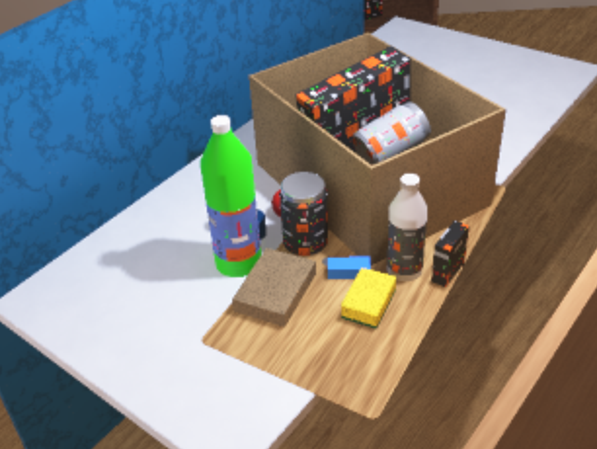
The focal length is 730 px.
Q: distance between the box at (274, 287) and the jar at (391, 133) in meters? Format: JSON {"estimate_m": 0.35}
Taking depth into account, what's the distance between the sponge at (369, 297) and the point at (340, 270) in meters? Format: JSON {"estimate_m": 0.09}
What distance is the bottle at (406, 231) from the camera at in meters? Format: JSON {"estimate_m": 1.25}
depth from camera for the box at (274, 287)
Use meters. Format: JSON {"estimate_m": 1.28}
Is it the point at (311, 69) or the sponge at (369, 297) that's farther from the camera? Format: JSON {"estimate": "point at (311, 69)"}
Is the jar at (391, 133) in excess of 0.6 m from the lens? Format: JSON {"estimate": true}
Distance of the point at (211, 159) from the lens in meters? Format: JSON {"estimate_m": 1.20}
